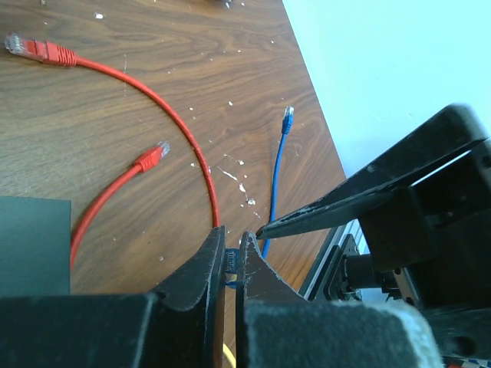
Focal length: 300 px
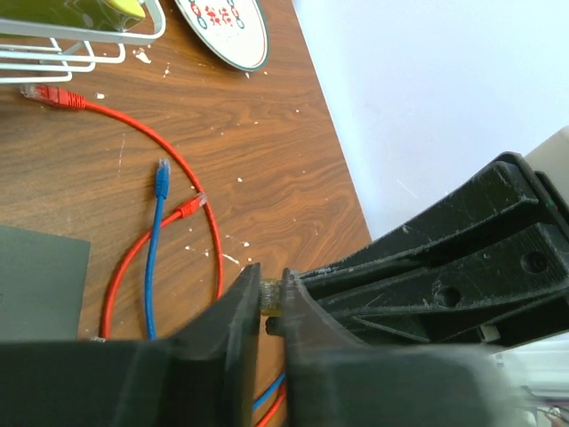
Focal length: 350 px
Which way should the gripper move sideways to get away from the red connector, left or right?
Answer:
right
